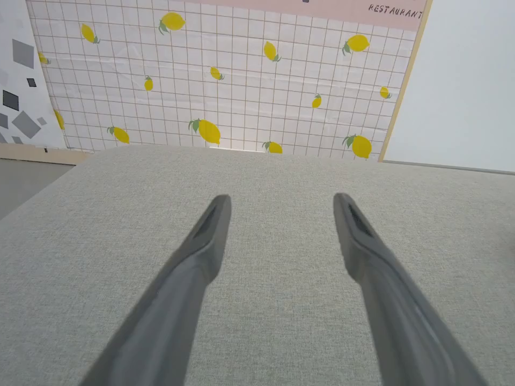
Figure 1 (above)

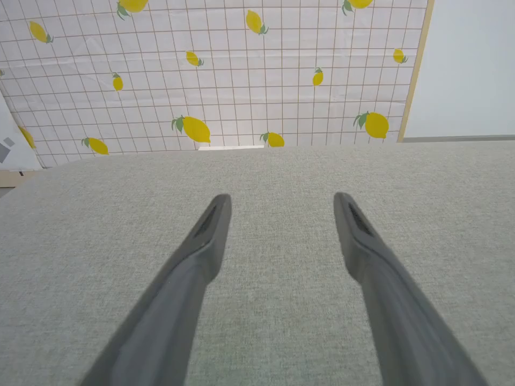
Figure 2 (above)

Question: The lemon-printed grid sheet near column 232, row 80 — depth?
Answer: ~0.781 m

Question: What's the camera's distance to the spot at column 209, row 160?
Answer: ~0.345 m

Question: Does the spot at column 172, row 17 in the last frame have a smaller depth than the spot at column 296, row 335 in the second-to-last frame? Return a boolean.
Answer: false

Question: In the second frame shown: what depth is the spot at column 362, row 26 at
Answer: ~0.684 m

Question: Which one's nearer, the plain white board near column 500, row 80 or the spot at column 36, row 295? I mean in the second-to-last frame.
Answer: the spot at column 36, row 295

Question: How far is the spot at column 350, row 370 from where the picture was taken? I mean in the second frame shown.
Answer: ~0.132 m

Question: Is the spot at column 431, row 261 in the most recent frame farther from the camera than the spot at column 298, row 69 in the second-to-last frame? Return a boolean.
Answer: false

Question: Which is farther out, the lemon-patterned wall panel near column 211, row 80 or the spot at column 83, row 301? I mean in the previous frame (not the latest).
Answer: the lemon-patterned wall panel near column 211, row 80

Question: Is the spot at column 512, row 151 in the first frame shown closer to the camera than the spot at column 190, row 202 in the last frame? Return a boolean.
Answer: false

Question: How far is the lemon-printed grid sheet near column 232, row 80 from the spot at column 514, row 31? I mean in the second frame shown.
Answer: ~0.963 m

